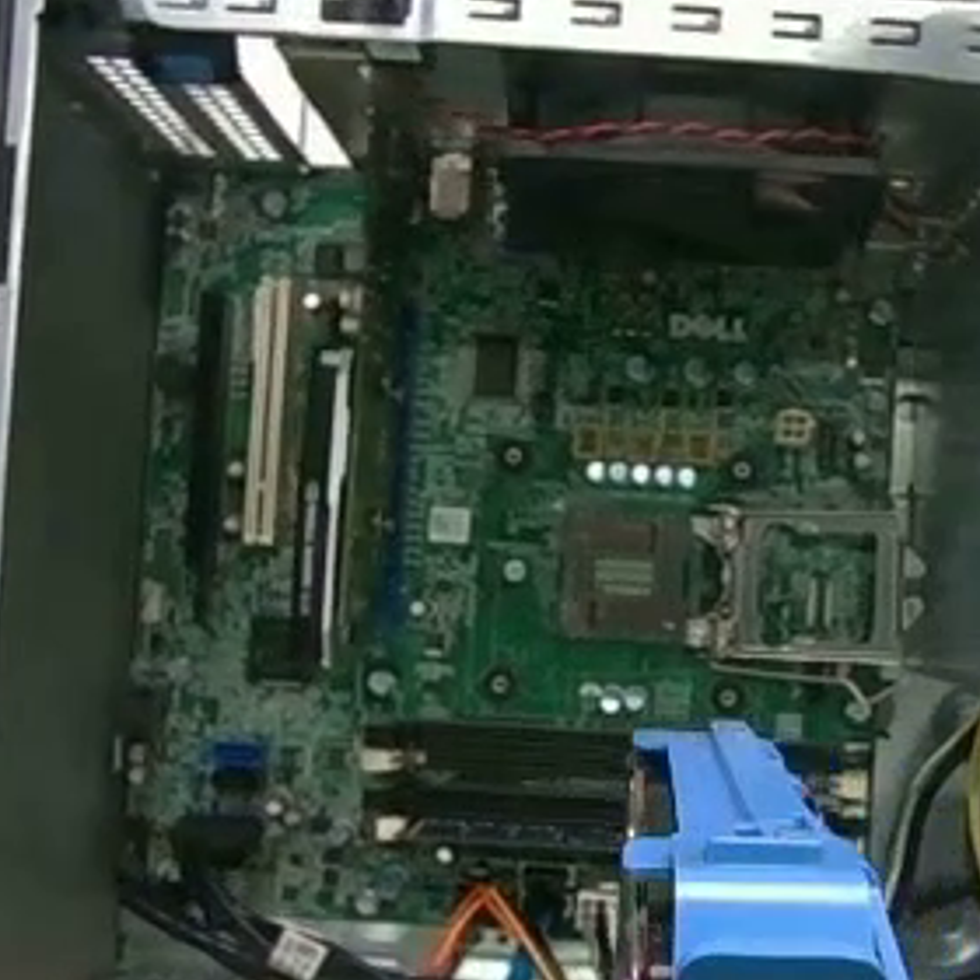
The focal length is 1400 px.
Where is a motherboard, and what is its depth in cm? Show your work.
Pixel: (502, 509)
Endpoints: (145, 531), (906, 590)
Span in pixels = sqrt((906 - 145)^2 + (590 - 531)^2) = 763 px
Real span ≈ 24.7 cm
Depth = focal length * real span / span in pixels = 1400 * 24.7 / 763 = 45.3 cm
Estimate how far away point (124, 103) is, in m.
0.392
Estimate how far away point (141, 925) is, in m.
0.445
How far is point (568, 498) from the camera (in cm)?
45.7
